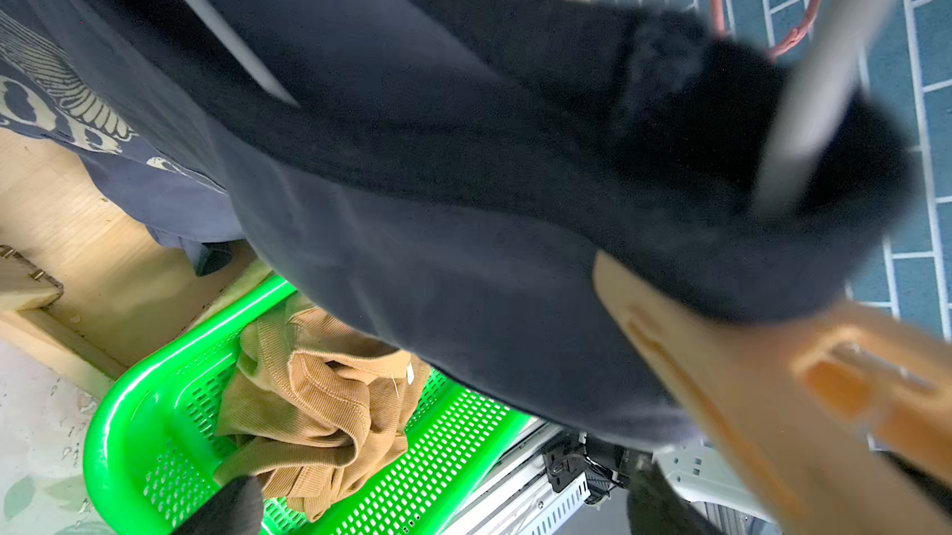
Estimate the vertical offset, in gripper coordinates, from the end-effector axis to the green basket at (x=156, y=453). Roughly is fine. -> It's 16 cm down.
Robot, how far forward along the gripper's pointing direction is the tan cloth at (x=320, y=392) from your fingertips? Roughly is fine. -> 16 cm ahead.
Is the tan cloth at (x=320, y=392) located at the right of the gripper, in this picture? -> no
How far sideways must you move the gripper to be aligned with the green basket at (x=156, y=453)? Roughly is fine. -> Around 21 cm left.
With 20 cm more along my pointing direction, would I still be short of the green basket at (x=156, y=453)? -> no
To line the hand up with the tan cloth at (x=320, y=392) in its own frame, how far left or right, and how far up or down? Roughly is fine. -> It's 10 cm left and 13 cm down in the gripper's frame.
